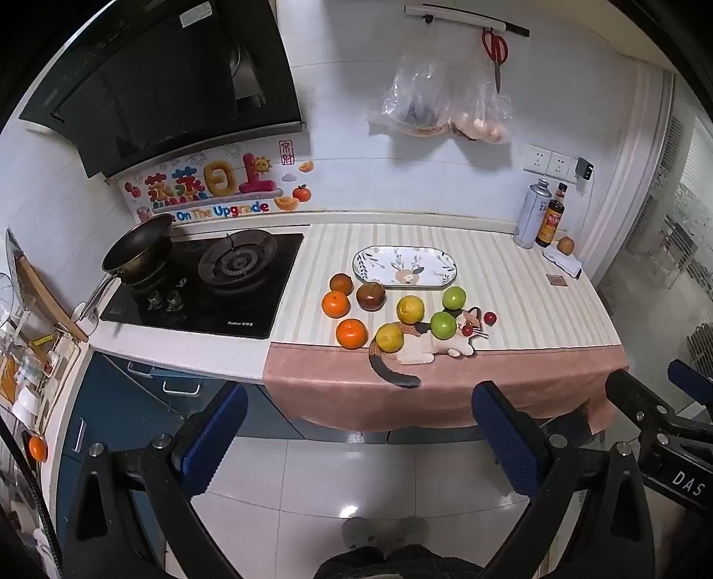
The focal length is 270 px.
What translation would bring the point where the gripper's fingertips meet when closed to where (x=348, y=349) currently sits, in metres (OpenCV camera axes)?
(-0.021, 0.065, 0.445)

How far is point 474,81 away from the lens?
1.483ft

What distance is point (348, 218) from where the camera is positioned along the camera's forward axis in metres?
0.875

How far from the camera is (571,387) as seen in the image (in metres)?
0.523

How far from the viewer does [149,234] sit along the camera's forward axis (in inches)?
30.11

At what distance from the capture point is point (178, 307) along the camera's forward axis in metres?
0.651

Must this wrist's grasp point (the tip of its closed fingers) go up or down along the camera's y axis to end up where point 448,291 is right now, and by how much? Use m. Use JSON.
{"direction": "up", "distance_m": 0.062}

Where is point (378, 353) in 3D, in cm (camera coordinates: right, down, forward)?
(4.1, 10.7, 56.6)

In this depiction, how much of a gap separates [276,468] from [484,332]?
3.479 ft

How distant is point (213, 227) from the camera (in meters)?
0.900

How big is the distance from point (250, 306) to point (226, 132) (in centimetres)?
48.3

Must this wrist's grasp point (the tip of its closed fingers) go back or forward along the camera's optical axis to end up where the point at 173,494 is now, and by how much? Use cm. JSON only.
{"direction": "back", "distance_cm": 8.7}

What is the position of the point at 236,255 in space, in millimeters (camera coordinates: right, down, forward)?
(-371, -143, 766)

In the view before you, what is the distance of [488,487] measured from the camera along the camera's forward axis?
0.934m

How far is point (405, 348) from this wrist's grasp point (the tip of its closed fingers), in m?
0.457

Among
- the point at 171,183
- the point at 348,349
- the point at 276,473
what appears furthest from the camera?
the point at 276,473

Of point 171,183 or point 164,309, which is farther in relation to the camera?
point 171,183

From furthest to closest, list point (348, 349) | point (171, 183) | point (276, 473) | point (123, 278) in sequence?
point (276, 473), point (171, 183), point (123, 278), point (348, 349)

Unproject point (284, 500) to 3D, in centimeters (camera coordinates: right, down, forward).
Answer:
(-32.4, 87.5, 94.2)

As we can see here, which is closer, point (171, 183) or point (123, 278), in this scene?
point (123, 278)

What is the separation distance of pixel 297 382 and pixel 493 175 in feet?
2.635

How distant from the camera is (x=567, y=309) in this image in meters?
0.620

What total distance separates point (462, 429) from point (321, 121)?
3.808 feet

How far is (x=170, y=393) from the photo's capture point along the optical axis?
591mm

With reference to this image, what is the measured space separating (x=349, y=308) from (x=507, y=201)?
0.643 metres

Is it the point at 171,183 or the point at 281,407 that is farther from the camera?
the point at 171,183

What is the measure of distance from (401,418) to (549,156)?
890mm
